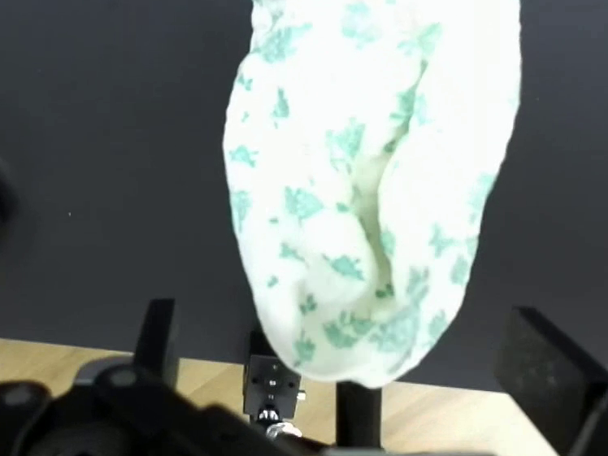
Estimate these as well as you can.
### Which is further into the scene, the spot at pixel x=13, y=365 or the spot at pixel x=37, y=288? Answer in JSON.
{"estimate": "spot at pixel x=13, y=365"}

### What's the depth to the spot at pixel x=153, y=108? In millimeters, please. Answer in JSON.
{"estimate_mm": 427}

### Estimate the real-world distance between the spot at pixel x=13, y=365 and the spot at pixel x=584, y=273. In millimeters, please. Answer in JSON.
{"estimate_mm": 1302}

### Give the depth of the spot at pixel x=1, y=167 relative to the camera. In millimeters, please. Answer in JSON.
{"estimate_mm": 436}

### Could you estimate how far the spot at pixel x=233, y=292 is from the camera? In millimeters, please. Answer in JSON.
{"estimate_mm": 491}

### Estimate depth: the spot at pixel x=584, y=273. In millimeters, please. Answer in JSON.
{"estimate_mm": 504}

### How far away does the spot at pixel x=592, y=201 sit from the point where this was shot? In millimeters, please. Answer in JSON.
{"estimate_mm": 479}

